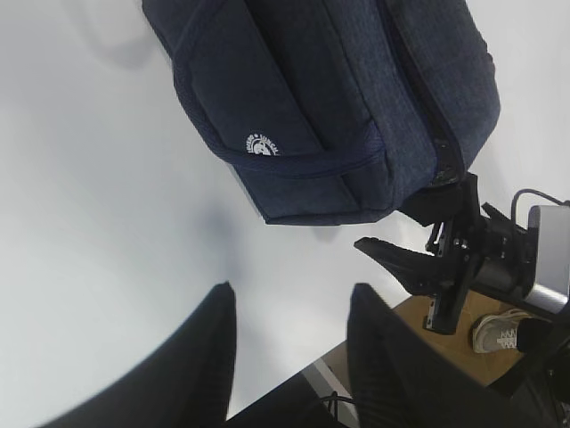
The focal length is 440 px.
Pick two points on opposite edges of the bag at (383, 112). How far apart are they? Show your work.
Actual size ≈ 22.7 cm
Edge pixels: (186, 112), (499, 112)
Size in pixels = 499 - 186 = 313 px
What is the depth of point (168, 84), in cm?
37.4
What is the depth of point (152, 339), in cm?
37.0
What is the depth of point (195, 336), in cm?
8.8
